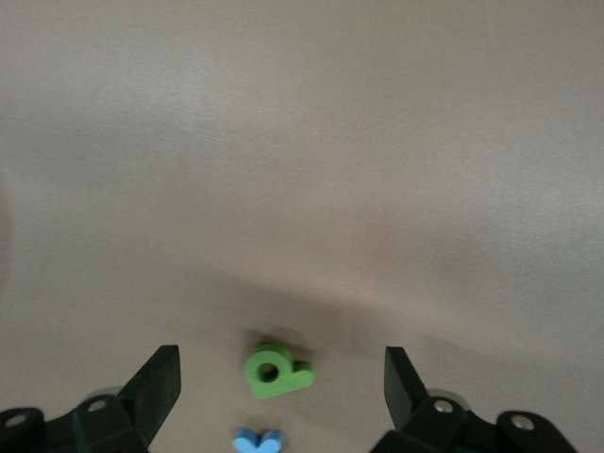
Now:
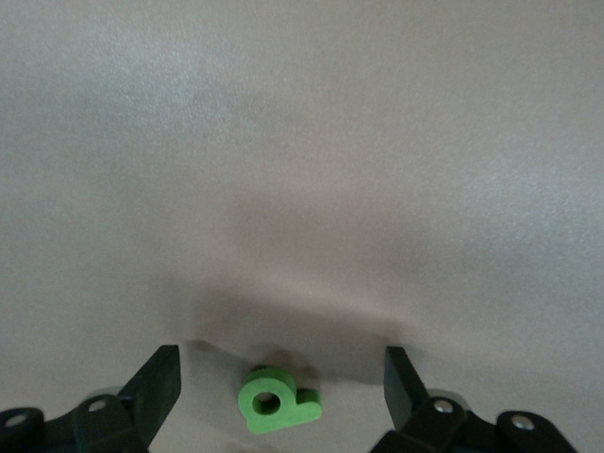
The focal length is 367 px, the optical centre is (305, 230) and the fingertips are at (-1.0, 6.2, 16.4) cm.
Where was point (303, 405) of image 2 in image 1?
[297, 373]
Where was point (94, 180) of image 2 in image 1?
[124, 195]
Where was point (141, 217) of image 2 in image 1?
[162, 223]
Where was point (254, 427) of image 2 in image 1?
[257, 393]
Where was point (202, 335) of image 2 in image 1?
[214, 317]
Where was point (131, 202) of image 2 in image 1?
[154, 211]
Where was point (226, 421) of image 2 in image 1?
[234, 388]
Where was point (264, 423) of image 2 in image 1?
[266, 389]
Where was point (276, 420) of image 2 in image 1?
[276, 387]
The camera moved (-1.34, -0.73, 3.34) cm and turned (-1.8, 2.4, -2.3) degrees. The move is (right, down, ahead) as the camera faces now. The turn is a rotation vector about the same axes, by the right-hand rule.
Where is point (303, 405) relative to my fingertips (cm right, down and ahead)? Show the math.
In image 1: (297, 373)
Lens distortion: small
With the camera's turn undone = (297, 373) rotated by (1.8, -2.4, 2.3) degrees = (276, 359)
Shift in y = 359 - 405 = -46 px
Pixels from centre = 359 - 230 = 129 px
Depth = (focal length × move down - pixels from centre × move ahead) / shift = (367 × (-0.73) - 129 × 3.34) / (-46) = (-267.91 - 430.86) / (-46) = -698.77 / (-46) = 15.2 cm
Right of the camera = (x - centre x) × depth / focal length = (303 - 305) × 15.2 / 367 = -0.1 cm
Down from the camera = (y - centre y) × depth / focal length = (405 - 230) × 15.2 / 367 = 7.2 cm
Offset = (right, down, depth) - fingertips = (-0.1, 7.2, 15.2) - (-1.0, 6.2, 16.4) = (0.9, 1.0, -1.2) cm
Between the fingers? yes
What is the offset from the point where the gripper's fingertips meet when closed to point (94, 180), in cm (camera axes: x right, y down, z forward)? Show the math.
In image 1: (124, 195)
Lens distortion: small, but the parallax is too slight for a reliable depth
Depth ≈ 14.6 cm
Right of the camera = (x - centre x) × depth / focal length = (94 - 305) × 14.6 / 367 = -8.4 cm
Down from the camera = (y - centre y) × depth / focal length = (180 - 230) × 14.6 / 367 = -2.0 cm
Offset = (right, down, depth) - fingertips = (-8.4, -2.0, 14.6) - (-1.0, 6.2, 16.4) = (-7.4, -8.2, -1.8) cm
Between the fingers? no
